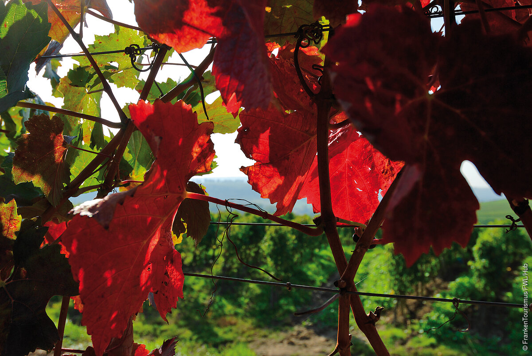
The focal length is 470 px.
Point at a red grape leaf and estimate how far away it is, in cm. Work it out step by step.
Location: (278, 153)
Opposite edges: (271, 106), (283, 213)
Size in the image = √((283 - 271)² + (213 - 106)²) = 108 px
Physical size ≈ 12.7 cm
Depth = focal length · physical size / size in the image = 470 · 12.7 / 108 = 55.3 cm
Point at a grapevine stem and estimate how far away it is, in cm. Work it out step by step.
Location: (330, 216)
Opposite edges: (326, 56), (377, 354)
Size in the image = √((377 - 326)² + (354 - 56)²) = 302 px
Physical size ≈ 31.2 cm
Depth = focal length · physical size / size in the image = 470 · 31.2 / 302 = 48.6 cm
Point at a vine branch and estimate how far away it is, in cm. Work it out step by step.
Location: (130, 129)
Opposite edges: (101, 197), (164, 45)
Size in the image = √((164 - 101)² + (197 - 45)²) = 165 px
Physical size ≈ 22.6 cm
Depth = focal length · physical size / size in the image = 470 · 22.6 / 165 = 64.4 cm
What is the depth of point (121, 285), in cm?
49.2
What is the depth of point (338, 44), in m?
0.349
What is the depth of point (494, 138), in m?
0.373
